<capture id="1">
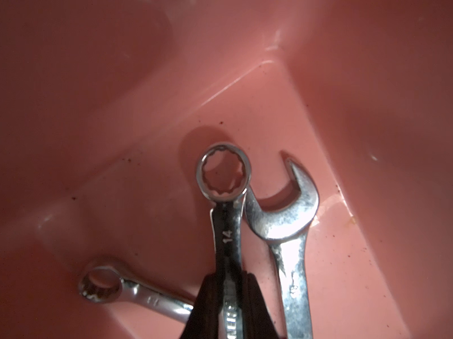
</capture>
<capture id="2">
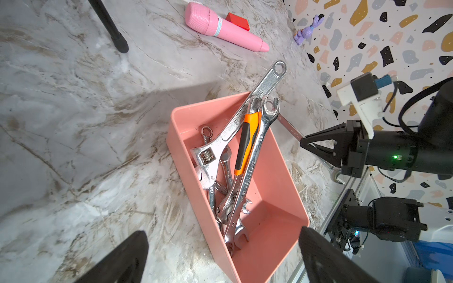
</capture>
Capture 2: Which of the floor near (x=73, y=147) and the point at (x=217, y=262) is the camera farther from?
the point at (x=217, y=262)

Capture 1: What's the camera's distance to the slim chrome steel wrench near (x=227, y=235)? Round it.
3 inches

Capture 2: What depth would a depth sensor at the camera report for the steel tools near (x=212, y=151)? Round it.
10 inches

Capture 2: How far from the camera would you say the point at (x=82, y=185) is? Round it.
8 inches

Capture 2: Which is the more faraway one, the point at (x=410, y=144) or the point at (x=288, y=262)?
the point at (x=288, y=262)

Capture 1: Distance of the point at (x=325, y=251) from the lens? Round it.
4 inches

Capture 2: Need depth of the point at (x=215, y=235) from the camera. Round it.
8 inches

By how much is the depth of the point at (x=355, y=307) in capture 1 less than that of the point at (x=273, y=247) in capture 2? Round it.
6 inches

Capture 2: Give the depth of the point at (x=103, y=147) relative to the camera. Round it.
8 inches

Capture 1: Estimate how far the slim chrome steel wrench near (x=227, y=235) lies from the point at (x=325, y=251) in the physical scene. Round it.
2 inches

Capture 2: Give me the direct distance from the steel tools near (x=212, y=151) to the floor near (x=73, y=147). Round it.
7 inches

